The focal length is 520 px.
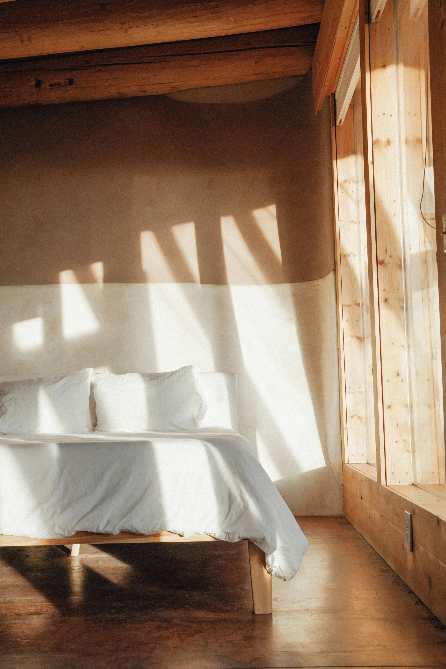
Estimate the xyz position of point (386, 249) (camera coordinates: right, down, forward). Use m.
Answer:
(0.78, -0.40, 2.47)

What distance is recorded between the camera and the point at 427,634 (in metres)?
1.69

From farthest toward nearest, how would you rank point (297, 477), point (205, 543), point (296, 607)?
1. point (297, 477)
2. point (205, 543)
3. point (296, 607)

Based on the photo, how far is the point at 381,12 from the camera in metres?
2.46

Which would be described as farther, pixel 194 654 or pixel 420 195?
pixel 420 195

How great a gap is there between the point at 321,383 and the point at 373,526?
3.86 feet

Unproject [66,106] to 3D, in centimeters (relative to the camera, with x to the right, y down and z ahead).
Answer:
(-120, -175, 399)

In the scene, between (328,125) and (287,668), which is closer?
(287,668)

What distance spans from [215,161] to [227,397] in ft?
5.76

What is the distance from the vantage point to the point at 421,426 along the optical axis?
7.23 feet

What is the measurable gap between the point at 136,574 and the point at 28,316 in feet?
7.21

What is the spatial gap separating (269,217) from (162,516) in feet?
8.14

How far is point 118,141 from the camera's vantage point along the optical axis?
12.9 feet

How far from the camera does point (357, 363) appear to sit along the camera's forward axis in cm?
345

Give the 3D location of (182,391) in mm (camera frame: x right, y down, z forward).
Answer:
(-256, 356, 3232)

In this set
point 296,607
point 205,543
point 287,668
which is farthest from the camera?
point 205,543

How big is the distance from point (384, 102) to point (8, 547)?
3040 millimetres

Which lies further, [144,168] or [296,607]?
[144,168]

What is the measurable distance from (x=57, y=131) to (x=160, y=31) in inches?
46.0

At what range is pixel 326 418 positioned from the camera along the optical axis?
359 centimetres

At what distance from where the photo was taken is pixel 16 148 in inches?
157

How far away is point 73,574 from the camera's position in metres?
2.36

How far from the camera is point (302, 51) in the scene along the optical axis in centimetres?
368
